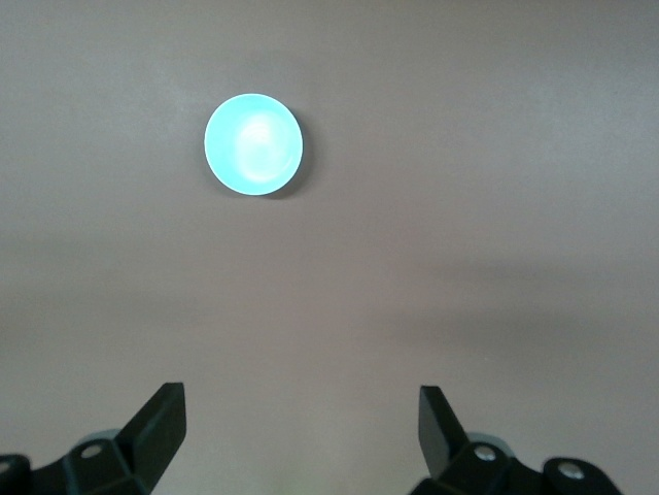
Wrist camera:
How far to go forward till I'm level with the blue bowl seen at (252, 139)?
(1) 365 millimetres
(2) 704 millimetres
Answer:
(1)
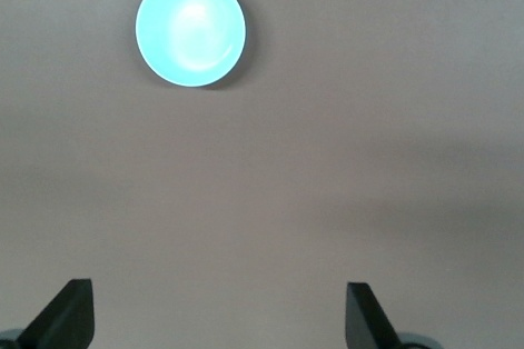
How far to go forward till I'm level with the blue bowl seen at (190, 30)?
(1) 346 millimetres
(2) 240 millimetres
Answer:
(1)
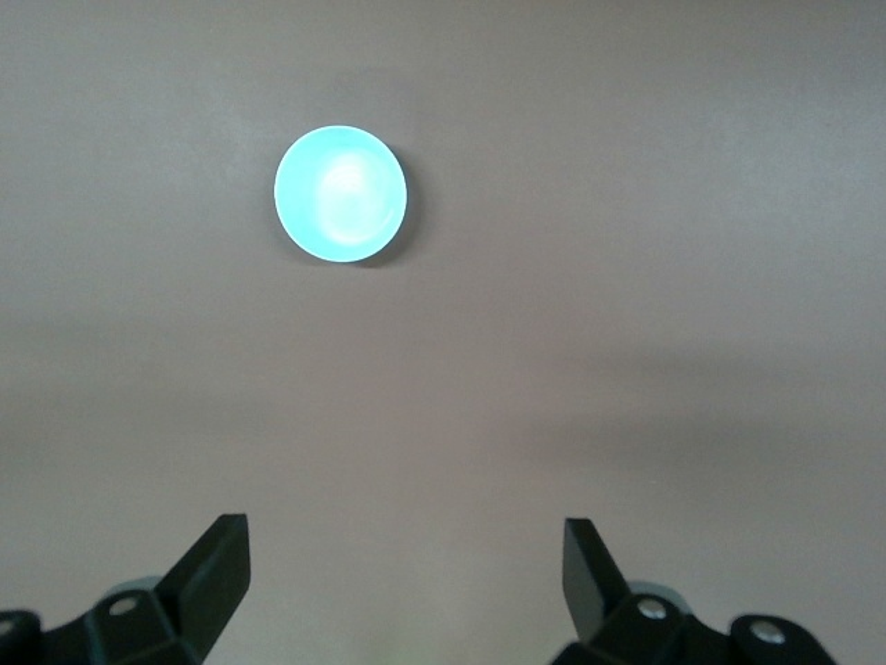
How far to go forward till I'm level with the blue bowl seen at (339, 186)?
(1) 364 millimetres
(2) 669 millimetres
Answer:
(1)
